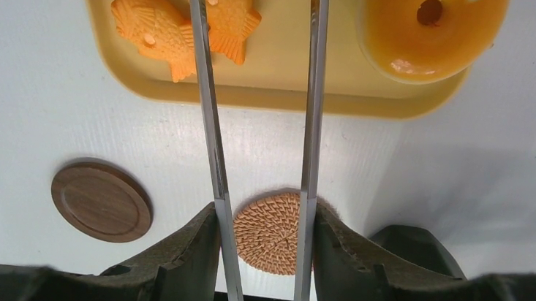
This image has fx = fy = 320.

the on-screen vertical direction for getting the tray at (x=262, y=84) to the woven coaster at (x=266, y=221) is down
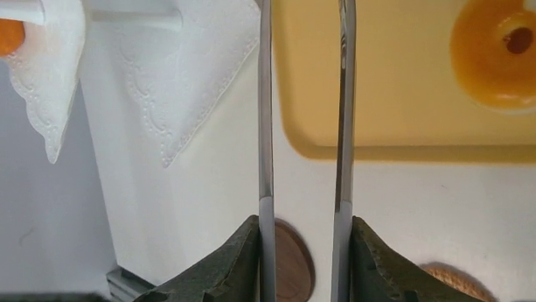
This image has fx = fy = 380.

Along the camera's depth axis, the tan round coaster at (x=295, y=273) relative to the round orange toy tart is farther.
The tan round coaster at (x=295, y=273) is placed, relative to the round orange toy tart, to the left in this shot.
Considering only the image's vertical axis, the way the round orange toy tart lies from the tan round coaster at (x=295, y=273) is up.
